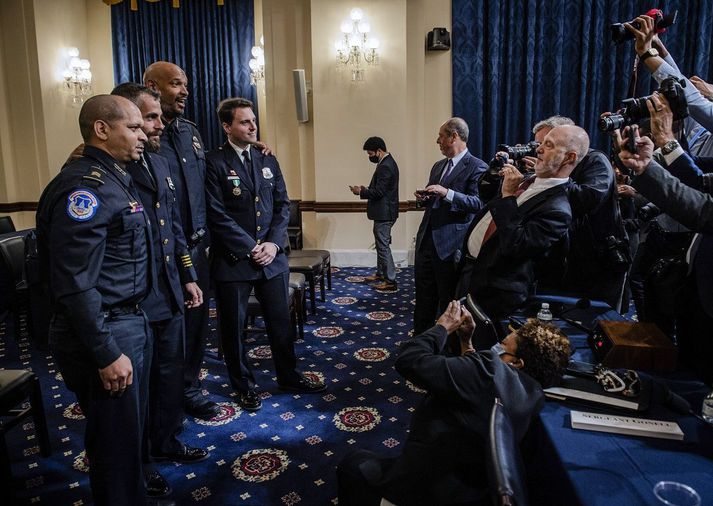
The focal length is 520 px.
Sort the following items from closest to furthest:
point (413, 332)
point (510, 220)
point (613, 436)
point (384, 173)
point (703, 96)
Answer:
point (613, 436)
point (510, 220)
point (703, 96)
point (413, 332)
point (384, 173)

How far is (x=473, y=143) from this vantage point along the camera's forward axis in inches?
260

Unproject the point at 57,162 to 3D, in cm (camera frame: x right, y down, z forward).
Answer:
(-397, -120, 693)

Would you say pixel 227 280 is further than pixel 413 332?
No

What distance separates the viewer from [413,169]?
21.8 feet

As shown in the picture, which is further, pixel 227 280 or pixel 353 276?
pixel 353 276

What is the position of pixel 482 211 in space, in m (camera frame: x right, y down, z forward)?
(0.62, -0.20, 2.55)

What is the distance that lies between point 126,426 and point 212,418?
106cm

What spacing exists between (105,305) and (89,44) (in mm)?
7533

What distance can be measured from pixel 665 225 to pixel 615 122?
1.57 meters

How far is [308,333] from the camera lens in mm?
4008

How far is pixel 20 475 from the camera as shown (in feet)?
7.29

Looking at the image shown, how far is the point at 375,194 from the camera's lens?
17.5 feet

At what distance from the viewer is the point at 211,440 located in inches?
97.1

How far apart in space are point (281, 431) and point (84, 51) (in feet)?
23.6

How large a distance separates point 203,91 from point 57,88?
185 cm

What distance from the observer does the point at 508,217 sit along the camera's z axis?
222cm

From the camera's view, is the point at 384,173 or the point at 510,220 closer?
the point at 510,220

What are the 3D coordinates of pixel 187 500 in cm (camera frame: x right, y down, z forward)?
(-66, 97, 204)

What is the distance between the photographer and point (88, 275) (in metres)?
1.50

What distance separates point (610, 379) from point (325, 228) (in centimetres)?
520

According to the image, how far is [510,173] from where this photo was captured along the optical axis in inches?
90.9

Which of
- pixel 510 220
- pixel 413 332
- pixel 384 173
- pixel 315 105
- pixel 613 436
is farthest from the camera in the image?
pixel 315 105
